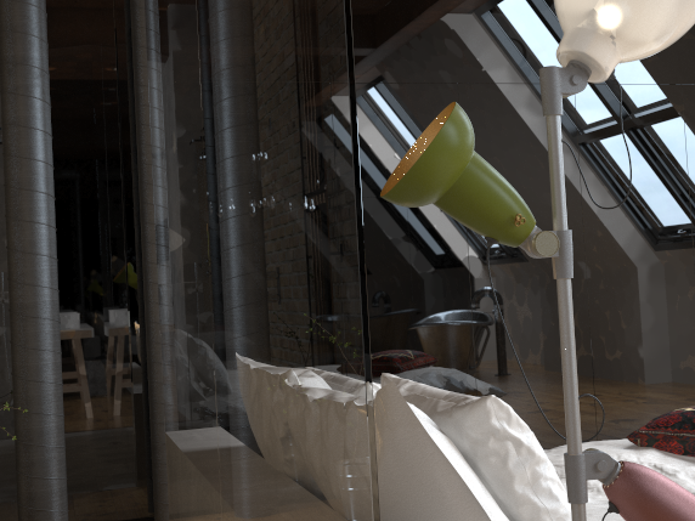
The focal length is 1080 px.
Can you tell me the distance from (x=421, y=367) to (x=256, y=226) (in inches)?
131

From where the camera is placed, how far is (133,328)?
5.00m

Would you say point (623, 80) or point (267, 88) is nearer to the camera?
point (267, 88)

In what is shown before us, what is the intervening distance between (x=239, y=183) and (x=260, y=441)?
0.54m

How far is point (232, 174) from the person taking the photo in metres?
2.37

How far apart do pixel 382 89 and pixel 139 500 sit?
2264mm

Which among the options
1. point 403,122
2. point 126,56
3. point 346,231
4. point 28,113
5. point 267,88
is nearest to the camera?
point 346,231

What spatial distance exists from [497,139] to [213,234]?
10.1 ft

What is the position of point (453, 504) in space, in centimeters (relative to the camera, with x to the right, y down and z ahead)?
(20, 46, 203)

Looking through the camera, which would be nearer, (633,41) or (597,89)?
(633,41)

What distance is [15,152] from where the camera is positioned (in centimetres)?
465

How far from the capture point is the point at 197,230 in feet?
9.77

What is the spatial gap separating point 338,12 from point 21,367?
3.54 m

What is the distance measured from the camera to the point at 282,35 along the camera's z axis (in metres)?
1.81

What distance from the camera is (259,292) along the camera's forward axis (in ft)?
6.99

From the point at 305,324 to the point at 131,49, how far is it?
3585mm

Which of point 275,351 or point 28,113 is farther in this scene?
point 28,113

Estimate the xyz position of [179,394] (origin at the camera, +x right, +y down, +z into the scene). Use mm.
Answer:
(-550, 438, 3606)

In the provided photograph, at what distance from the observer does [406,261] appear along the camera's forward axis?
535 centimetres

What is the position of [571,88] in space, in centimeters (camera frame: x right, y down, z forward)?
(35, -27, 165)

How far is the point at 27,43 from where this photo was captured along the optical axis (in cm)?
467

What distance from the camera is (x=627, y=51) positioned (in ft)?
5.40

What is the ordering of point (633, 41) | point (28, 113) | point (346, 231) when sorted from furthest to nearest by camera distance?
point (28, 113), point (633, 41), point (346, 231)
